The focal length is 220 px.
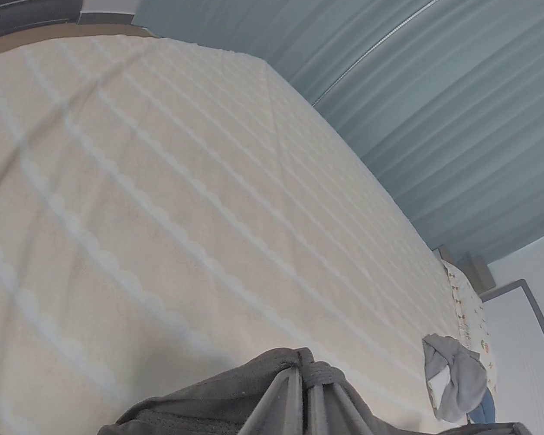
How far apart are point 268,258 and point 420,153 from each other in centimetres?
129.5

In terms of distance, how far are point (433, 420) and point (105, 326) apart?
0.64 metres

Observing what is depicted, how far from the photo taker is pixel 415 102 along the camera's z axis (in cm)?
104.0

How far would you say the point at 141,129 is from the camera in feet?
0.97

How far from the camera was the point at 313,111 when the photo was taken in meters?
0.96

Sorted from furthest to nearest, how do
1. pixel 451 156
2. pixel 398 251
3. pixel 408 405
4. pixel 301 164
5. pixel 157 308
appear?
pixel 451 156 > pixel 398 251 > pixel 301 164 > pixel 408 405 > pixel 157 308

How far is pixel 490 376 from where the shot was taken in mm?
575

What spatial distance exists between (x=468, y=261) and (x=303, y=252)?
1.75 metres

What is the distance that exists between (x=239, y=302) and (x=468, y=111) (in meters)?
1.48

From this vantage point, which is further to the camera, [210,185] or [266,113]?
[266,113]

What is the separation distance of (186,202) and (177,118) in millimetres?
177

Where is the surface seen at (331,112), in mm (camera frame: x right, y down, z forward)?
(332, -629, 1259)

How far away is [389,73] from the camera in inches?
40.44

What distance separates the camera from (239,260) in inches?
10.67

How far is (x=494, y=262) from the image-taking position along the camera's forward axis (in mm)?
1179

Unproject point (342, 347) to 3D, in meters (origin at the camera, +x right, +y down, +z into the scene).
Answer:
(0.101, 0.188, 0.281)

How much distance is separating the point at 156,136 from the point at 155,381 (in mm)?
302

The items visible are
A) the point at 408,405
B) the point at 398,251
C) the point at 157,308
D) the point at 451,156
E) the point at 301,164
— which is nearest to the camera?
the point at 157,308

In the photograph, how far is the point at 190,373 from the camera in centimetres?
16.2

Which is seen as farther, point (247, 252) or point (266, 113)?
point (266, 113)

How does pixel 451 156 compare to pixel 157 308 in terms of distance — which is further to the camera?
pixel 451 156

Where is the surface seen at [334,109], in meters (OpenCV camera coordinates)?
(0.346, -0.643, 1.243)

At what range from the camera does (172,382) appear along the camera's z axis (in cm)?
15.0
